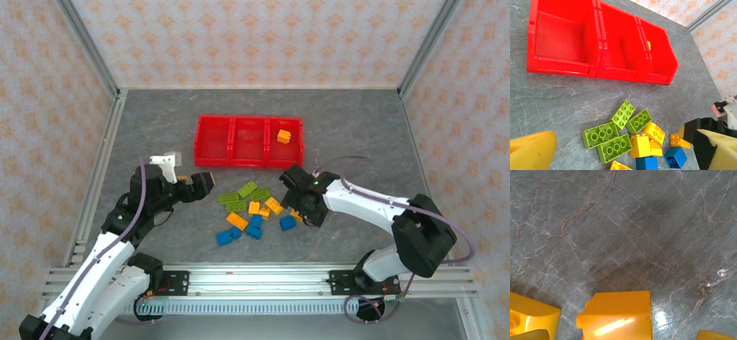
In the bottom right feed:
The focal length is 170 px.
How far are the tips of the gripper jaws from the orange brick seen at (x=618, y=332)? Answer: approx. 0.4cm
